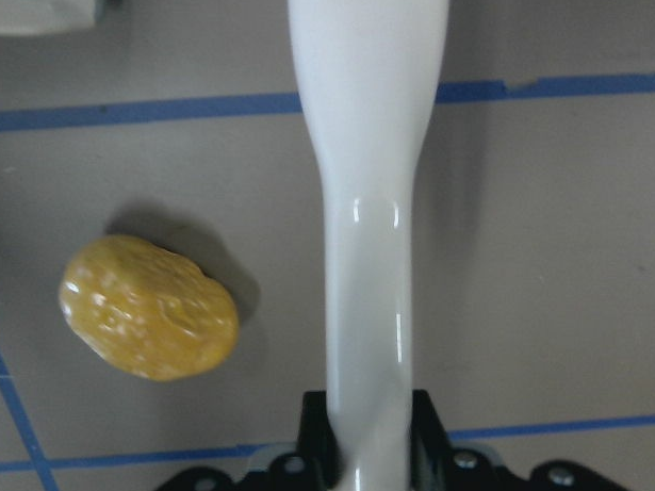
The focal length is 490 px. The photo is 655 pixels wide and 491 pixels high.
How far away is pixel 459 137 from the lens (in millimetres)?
249

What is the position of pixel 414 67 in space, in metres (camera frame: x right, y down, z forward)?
(0.022, -0.046, 0.126)

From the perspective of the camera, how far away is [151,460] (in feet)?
1.14

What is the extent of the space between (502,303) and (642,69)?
0.14 metres

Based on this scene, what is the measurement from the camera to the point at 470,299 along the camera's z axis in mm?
295

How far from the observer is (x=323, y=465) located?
125 millimetres

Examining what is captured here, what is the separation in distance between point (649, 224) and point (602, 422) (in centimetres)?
15.7

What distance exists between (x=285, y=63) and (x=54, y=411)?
0.27 m

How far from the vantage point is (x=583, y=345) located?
0.32m

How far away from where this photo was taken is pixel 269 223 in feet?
0.87

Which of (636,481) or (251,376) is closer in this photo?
(251,376)

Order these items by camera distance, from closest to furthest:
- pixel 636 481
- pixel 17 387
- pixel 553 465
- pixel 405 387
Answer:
pixel 553 465 → pixel 405 387 → pixel 17 387 → pixel 636 481

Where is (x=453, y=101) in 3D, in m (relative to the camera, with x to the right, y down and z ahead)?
(0.062, -0.071, 0.240)

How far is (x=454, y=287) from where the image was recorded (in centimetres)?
29.1

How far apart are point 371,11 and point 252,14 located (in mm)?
117

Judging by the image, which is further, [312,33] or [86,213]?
[86,213]

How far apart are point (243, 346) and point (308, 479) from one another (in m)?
0.20

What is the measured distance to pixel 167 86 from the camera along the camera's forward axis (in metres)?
0.23

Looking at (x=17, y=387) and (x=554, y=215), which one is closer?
(x=554, y=215)

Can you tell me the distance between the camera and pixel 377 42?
0.12 metres

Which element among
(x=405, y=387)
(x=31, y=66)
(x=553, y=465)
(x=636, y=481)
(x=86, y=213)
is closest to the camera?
(x=553, y=465)

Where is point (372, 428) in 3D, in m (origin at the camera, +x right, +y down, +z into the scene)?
(0.012, 0.049, 0.131)

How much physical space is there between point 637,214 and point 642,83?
0.07 m
